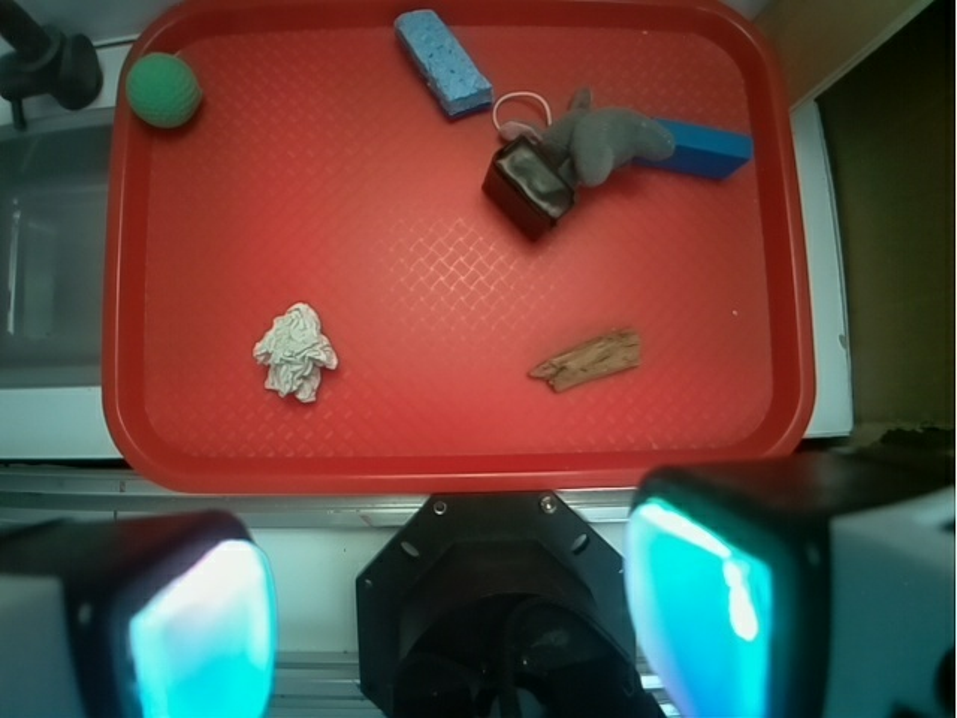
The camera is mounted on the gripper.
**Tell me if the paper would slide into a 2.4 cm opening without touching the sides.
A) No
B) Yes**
A) No

